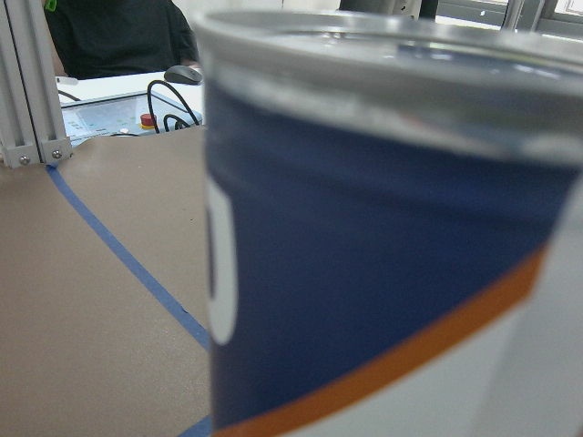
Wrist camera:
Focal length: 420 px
### Give me the depth of the spot at pixel (330, 179). I need it in meters. Format: JSON
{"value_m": 0.151}

### Tell me the distance from the viewpoint to the spot at pixel (250, 218). I need it in meters. Format: JSON
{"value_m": 0.166}

### How far back from the lens is the spot at pixel (75, 128) in meters? Format: JSON
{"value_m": 0.759}

### Is the spot at pixel (253, 334) farther from the camera than the spot at pixel (94, 178), or is it the other way around? Format: JSON
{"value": "spot at pixel (94, 178)"}

